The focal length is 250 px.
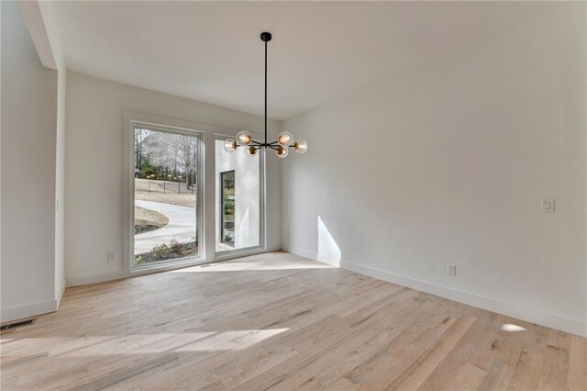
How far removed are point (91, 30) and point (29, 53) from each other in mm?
650

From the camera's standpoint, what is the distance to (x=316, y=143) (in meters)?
4.64

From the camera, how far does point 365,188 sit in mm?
3846

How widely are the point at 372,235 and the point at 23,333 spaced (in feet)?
12.8

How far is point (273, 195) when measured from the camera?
5.39m

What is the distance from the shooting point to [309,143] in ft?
15.7

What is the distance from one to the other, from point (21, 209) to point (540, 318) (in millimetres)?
5084

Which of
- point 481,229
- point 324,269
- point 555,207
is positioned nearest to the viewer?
point 555,207

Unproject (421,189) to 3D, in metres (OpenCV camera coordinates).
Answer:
(1.62, -0.08, 3.21)

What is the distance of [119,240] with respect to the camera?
3670 millimetres

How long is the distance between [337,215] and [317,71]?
2226mm

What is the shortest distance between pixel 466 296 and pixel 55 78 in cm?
500

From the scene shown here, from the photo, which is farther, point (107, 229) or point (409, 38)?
point (107, 229)

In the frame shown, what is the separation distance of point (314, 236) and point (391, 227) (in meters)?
1.59

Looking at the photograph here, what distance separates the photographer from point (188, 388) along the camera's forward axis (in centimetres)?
161

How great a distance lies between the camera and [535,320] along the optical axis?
238cm

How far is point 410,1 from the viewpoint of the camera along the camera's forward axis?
7.13ft

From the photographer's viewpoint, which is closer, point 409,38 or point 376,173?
point 409,38

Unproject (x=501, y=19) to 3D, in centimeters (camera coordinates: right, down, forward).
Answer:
(197, -166, 239)

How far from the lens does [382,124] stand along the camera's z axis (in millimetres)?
3619

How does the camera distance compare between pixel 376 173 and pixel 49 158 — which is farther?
pixel 376 173

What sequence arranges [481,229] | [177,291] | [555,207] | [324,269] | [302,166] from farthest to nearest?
[302,166], [324,269], [177,291], [481,229], [555,207]

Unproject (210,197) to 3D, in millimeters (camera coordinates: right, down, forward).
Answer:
(-1463, 40, 4457)
